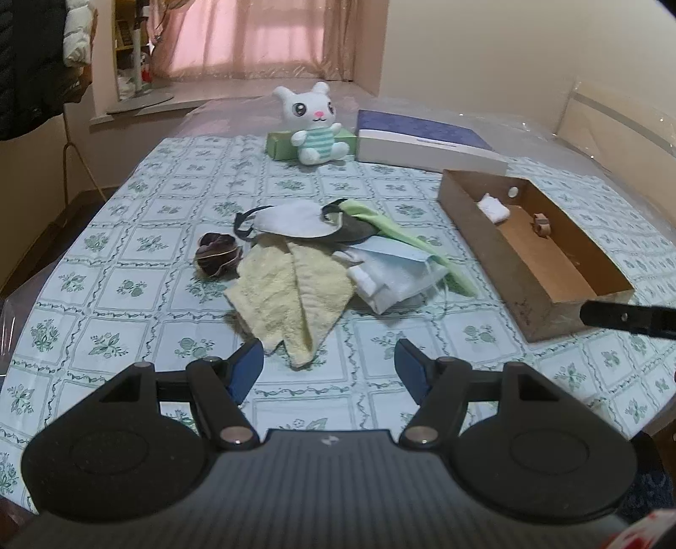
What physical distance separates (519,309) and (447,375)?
12.55 inches

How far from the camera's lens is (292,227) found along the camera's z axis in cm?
35.7

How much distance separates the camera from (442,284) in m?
0.38

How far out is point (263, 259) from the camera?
1.145 ft

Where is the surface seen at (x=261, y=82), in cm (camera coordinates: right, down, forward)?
(-40.7, -109.6, 161.1)

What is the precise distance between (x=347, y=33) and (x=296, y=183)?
1.72 metres

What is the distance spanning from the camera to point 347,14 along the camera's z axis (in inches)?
59.95

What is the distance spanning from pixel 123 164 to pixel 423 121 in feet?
4.76

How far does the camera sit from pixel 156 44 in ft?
4.88

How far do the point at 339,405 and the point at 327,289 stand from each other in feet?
0.37

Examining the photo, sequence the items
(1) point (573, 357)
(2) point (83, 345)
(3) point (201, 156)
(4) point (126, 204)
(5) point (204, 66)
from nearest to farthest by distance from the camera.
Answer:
(2) point (83, 345), (1) point (573, 357), (4) point (126, 204), (3) point (201, 156), (5) point (204, 66)

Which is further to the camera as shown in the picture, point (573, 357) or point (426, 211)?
point (426, 211)

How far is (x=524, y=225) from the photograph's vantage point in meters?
0.52

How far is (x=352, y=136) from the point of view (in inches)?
26.27

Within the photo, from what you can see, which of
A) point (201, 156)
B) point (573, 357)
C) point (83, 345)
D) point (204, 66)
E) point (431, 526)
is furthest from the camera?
point (204, 66)

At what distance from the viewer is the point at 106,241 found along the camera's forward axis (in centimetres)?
37.7

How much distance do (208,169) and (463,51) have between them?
55.04 inches

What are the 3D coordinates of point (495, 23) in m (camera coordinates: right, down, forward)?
(0.844, -1.245, 1.076)

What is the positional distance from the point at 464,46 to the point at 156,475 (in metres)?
1.74

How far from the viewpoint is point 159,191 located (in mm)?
494

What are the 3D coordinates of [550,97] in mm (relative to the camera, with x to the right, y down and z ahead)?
(1321, -1020, 1335)

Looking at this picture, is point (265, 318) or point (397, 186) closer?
point (265, 318)
